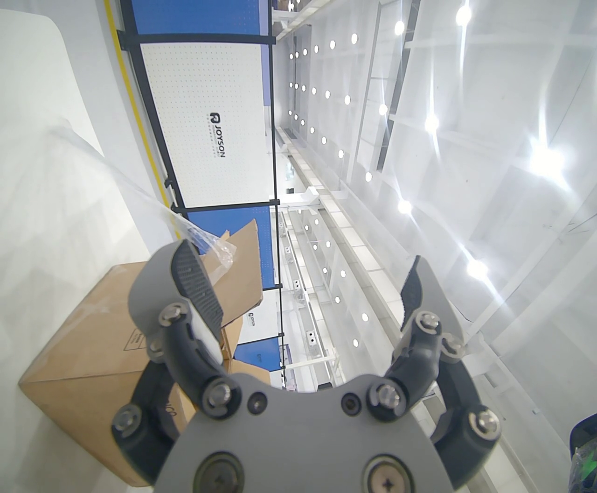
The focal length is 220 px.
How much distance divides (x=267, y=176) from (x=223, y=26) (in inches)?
49.17

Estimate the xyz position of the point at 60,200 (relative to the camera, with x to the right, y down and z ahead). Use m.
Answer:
(-0.328, -0.061, 0.278)

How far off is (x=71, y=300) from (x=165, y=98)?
7.140ft

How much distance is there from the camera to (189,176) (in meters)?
2.217

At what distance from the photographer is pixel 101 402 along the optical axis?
0.186 metres

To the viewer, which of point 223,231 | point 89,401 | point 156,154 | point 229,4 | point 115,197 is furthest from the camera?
point 223,231

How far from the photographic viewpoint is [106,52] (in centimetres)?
133.2

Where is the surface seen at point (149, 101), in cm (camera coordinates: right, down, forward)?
(-129.4, -121.0, 177.4)

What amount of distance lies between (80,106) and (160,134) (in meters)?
2.026

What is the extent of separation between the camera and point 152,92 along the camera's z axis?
1744 mm

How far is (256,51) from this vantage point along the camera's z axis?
1.737 meters

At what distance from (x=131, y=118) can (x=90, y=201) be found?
1.884 metres

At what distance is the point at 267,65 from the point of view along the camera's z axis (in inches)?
71.35

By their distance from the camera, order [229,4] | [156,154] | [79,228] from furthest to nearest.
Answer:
[156,154]
[229,4]
[79,228]

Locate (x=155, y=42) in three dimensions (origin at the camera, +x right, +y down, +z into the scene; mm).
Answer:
(-1131, -1543, 1555)

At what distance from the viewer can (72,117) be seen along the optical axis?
1.002 feet

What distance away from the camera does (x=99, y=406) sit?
0.603 ft

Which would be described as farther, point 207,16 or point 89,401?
point 207,16

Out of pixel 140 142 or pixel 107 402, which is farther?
pixel 140 142

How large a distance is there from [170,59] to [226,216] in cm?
146.2

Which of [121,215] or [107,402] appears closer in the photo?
[107,402]

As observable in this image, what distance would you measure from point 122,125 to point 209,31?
96.6 cm

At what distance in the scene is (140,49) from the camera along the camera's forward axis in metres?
1.559
